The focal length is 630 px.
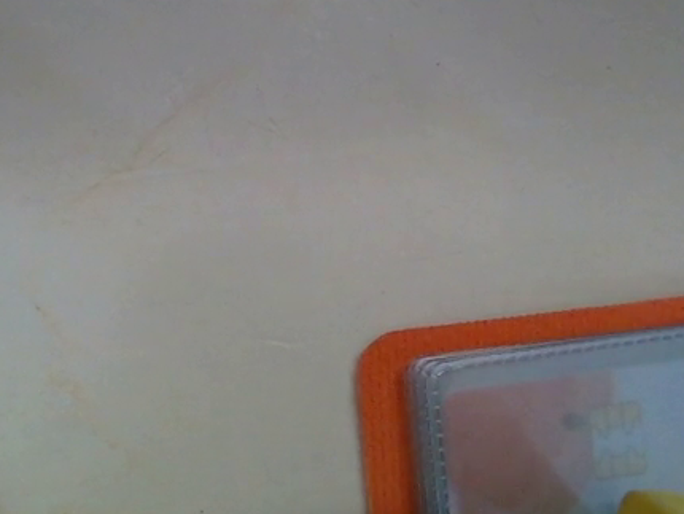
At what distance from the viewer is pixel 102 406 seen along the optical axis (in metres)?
0.091

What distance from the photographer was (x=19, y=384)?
8.9 centimetres

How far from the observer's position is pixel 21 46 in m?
0.093

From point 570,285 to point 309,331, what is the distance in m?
0.045

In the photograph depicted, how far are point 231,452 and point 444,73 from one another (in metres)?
0.070

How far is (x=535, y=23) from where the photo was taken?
0.361 feet

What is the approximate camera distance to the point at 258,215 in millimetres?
98

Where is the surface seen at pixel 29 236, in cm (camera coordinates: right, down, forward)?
(-4.7, -0.3, 9.1)

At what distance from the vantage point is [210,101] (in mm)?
98

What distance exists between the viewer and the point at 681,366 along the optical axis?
0.352ft

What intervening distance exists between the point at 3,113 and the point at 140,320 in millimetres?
38

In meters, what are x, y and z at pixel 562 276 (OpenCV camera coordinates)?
(0.037, 0.003, 0.108)

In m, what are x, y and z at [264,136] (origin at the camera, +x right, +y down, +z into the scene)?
(-0.012, -0.019, 0.099)

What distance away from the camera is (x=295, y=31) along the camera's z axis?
0.334 feet

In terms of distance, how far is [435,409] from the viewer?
0.329 feet

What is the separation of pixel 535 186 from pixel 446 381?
0.036 metres

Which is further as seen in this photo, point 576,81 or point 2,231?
point 576,81

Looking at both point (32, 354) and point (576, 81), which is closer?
point (32, 354)

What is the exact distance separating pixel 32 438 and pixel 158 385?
0.067 ft

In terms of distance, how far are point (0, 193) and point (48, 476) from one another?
0.143 feet
